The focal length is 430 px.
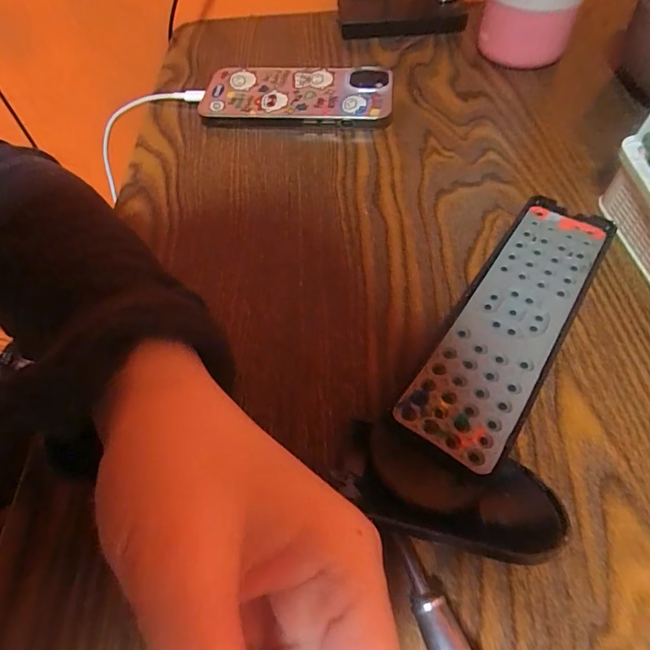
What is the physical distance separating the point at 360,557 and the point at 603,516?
0.117 metres

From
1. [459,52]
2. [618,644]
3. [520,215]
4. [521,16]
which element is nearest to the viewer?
[618,644]

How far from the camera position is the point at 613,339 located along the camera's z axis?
20.6cm

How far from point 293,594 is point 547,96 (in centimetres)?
37.7

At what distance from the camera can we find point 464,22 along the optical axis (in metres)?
0.362

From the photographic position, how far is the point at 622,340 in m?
0.205

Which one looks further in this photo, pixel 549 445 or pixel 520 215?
pixel 520 215

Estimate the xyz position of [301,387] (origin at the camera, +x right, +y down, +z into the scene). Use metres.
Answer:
(-0.011, 0.030, 0.206)

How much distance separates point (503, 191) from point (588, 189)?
0.052 meters

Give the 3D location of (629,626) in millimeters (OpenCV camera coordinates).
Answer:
(103, 102, 147)

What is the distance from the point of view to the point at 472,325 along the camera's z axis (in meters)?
0.203

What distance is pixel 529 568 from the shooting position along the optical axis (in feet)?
0.517

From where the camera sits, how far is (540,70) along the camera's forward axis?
0.335m

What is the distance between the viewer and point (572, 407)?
18.9 cm

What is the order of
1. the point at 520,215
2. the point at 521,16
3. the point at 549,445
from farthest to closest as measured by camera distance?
1. the point at 521,16
2. the point at 520,215
3. the point at 549,445

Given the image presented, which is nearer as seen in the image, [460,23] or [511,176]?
[511,176]

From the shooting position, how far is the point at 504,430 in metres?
0.173

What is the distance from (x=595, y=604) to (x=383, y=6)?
0.445m

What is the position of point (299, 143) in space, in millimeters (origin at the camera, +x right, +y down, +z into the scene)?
(-18, -129, 304)

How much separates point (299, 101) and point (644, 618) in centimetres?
33.2

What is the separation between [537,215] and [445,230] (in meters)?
0.051

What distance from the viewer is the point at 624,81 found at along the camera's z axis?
1.053 feet

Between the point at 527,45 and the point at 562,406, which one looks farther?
the point at 527,45
